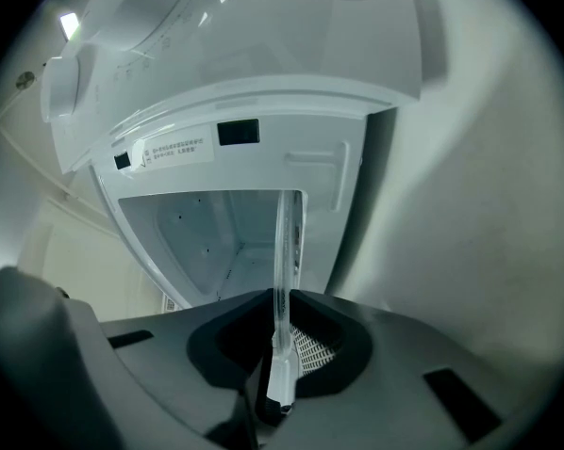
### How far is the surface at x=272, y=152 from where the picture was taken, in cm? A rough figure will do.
7

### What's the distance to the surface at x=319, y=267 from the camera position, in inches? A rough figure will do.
4

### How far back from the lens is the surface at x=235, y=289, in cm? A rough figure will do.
33

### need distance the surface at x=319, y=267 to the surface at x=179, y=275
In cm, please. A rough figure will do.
21

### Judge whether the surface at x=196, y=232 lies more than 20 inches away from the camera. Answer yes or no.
No.

